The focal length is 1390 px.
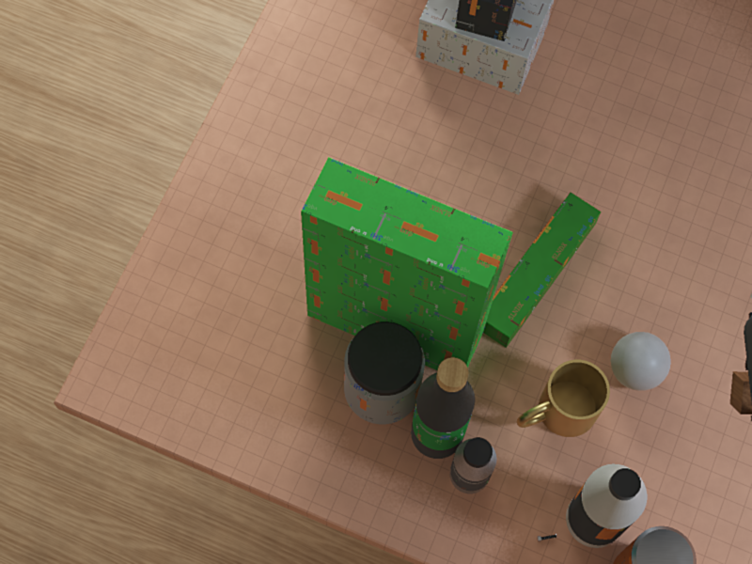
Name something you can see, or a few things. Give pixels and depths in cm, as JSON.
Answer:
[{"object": "box", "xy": [540, 268], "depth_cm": 160.4}, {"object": "ball", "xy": [640, 361], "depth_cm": 153.9}]

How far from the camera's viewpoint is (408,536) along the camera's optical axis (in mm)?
1528

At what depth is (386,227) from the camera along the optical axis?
1332mm

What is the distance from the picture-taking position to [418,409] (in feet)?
4.735

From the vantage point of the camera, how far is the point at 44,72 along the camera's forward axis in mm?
2500

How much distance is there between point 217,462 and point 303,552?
694 mm

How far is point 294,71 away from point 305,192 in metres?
0.165

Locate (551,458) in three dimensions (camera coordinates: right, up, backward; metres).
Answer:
(0.197, -0.198, -1.563)

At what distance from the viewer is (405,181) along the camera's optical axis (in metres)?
1.681

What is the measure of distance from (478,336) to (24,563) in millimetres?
998

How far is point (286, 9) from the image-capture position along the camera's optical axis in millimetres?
1762

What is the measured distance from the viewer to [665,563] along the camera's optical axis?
4.602 ft

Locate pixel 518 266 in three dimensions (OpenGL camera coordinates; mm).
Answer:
(164, 18, -1604)

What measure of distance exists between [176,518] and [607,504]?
1003 millimetres

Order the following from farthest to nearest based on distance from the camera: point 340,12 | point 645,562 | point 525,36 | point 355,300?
point 340,12 → point 525,36 → point 355,300 → point 645,562

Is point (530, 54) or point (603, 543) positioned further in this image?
point (530, 54)

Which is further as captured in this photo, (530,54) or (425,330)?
(530,54)

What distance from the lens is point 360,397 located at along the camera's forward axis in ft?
4.901
